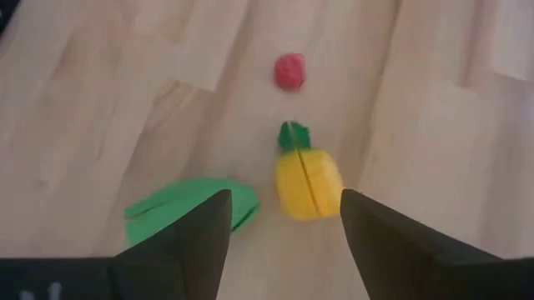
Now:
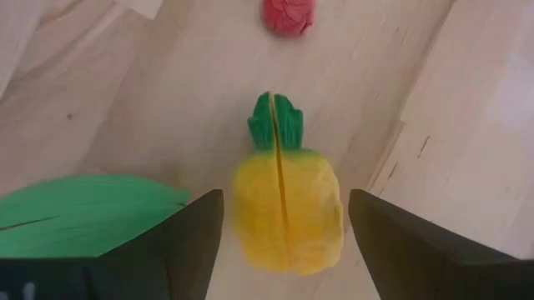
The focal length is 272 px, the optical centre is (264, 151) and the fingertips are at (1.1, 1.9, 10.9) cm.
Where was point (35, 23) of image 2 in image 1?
[151, 105]
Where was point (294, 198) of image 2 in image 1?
[312, 173]
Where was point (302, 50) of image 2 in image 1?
[302, 95]
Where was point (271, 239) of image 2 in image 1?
[302, 200]
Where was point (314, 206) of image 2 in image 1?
[325, 176]
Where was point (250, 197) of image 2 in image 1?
[286, 178]
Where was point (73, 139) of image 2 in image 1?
[177, 160]
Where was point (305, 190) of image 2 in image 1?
[318, 168]
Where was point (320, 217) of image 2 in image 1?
[329, 182]
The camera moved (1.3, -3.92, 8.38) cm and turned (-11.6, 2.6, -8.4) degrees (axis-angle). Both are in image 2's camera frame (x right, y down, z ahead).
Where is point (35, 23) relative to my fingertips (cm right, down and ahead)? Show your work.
Same point in image 1: (151, 105)
Lens distortion: small
With the camera's turn undone = (151, 105) rotated by (11.6, -2.6, 8.4) degrees = (141, 25)
Disparity in x = 141 - 35 = 106 px
Pixels from centre = 141 - 264 = -123 px
Depth = (focal length · move right - pixels from centre · move ahead) / disparity = (272 · 1.3 - (-123) · 8.38) / 106 = (353.6 - (-1030.74)) / 106 = 1384.34 / 106 = 13.1 cm
Right of the camera ≈ -11.2 cm
Down from the camera ≈ -6.2 cm
Offset = (right, down, depth) - fingertips = (-11.2, -6.2, 13.1) - (1.1, 1.9, 10.9) = (-12.3, -8.1, 2.2) cm
Between the fingers? no
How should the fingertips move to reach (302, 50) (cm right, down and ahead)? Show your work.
Same point in image 1: (302, 95)
Lens distortion: small
With the camera's turn undone = (302, 95) rotated by (11.6, -2.6, 8.4) degrees = (304, 41)
Disparity in y = 41 - 50 = -9 px, too small to triangulate
Estimated depth ≈ 14.3 cm
Right of the camera = (x - centre x) · depth / focal length = (302 - 264) · 14.3 / 272 = 2.0 cm
Down from the camera = (y - centre y) · depth / focal length = (50 - 151) · 14.3 / 272 = -5.3 cm
Offset = (right, down, depth) - fingertips = (2.0, -5.3, 14.3) - (1.1, 1.9, 10.9) = (0.9, -7.2, 3.4) cm
Between the fingers? no
